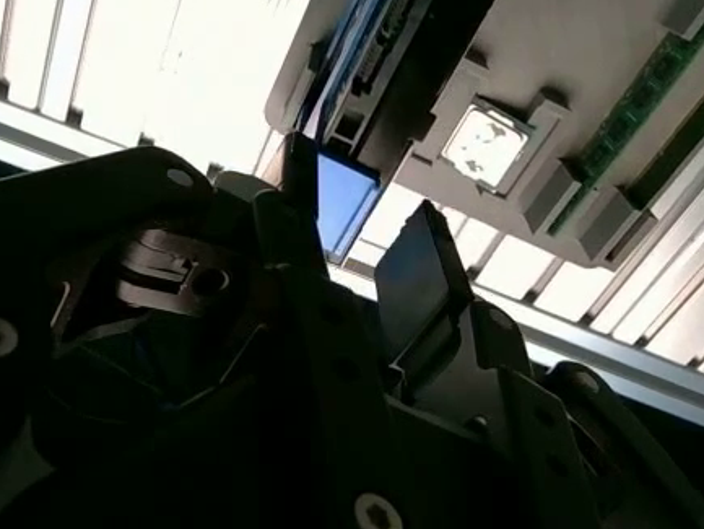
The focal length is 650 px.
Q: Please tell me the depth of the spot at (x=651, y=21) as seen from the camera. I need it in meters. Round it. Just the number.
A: 0.30
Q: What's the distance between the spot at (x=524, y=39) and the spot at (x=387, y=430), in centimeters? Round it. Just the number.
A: 27
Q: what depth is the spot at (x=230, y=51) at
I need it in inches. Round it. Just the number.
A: 12
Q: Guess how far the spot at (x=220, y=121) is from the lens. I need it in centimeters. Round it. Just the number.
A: 33
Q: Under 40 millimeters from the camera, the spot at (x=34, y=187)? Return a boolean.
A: False
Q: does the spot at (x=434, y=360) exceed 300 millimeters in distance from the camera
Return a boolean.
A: False
